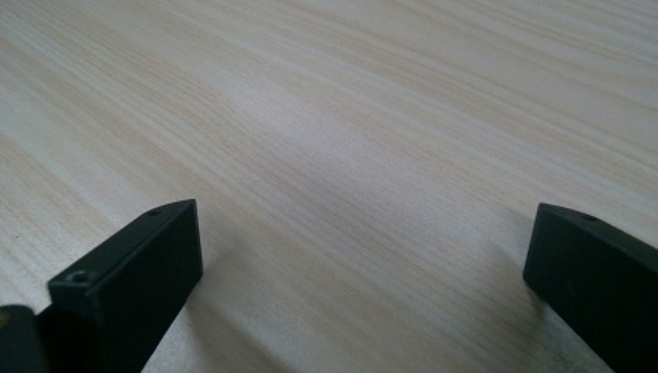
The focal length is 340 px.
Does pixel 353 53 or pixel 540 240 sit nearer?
pixel 540 240

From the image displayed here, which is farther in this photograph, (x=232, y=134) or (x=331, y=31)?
(x=331, y=31)

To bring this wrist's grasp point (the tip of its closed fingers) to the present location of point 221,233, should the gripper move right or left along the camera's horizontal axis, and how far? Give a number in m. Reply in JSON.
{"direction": "left", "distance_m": 0.041}

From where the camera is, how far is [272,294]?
0.301 ft

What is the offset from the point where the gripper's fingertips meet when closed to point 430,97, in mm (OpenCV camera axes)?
(29, -40, 13)

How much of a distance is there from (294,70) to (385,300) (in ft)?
0.296

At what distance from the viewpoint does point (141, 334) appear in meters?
0.062

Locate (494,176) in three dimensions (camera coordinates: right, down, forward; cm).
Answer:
(5.4, -0.3, 10.9)

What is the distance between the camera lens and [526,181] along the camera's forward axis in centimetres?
10.9

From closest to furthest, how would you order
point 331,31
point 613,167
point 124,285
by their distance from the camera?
point 124,285
point 613,167
point 331,31

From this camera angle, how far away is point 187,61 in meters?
0.133

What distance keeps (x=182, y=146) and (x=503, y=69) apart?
124 millimetres

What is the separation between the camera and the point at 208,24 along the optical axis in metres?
0.144

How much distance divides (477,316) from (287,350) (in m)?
0.051

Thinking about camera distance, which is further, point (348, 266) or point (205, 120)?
point (205, 120)

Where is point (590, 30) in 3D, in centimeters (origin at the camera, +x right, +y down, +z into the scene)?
(11.2, -6.7, 14.3)

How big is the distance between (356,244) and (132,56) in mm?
116

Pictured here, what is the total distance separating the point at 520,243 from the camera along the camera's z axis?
0.325 ft

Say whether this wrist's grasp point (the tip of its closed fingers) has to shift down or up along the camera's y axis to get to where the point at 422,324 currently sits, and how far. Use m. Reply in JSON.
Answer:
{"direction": "down", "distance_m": 0.030}

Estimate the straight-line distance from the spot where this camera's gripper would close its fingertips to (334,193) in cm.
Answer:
1.0

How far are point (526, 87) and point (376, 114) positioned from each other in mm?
60

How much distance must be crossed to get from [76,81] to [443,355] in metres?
0.156

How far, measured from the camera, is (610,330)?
0.201ft

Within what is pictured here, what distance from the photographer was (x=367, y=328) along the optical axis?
0.088 meters

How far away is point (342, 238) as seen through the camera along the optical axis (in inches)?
3.91

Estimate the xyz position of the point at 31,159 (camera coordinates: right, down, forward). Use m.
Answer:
(-0.099, -0.009, 0.112)

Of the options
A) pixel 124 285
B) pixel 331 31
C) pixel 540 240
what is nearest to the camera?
pixel 124 285
